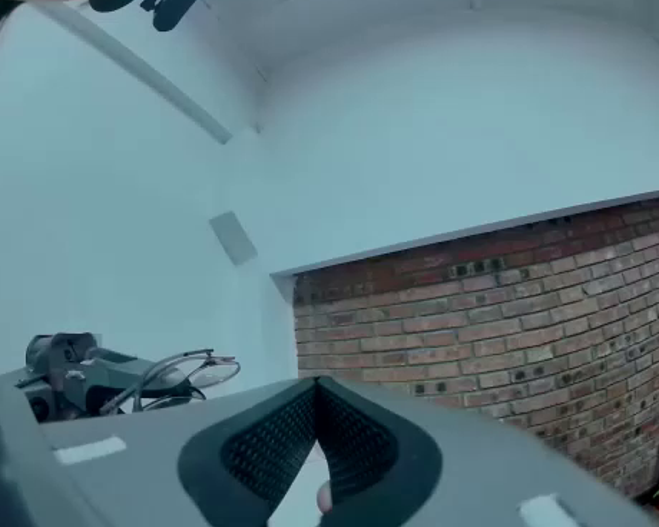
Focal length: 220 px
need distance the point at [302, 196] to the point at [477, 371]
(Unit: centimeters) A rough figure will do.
97 centimeters
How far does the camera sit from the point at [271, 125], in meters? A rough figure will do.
1.19 meters
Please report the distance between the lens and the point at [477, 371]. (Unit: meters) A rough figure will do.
0.62 meters
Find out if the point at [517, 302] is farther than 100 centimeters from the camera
no
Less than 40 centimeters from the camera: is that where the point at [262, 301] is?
no
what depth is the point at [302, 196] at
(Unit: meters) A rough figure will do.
0.93 meters
